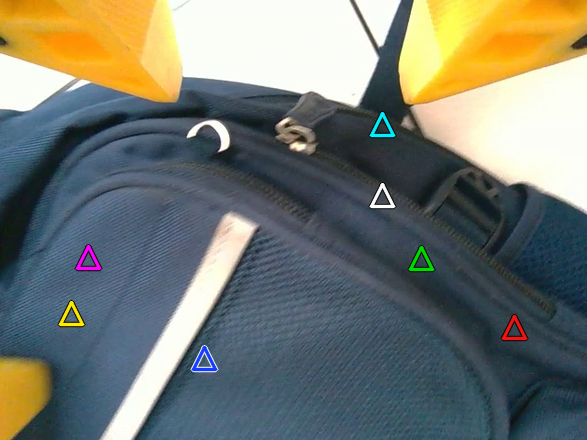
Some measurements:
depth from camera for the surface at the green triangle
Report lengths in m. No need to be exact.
about 0.11 meters
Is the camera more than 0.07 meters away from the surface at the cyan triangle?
yes
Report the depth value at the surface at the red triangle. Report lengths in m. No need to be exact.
about 0.11 meters
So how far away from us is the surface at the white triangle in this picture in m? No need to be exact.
about 0.11 meters
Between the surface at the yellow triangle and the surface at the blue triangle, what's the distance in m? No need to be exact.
about 0.05 meters
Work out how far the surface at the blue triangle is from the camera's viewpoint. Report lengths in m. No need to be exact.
about 0.11 meters
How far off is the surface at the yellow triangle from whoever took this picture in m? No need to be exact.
about 0.12 meters
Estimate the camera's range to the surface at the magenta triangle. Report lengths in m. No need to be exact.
about 0.12 meters
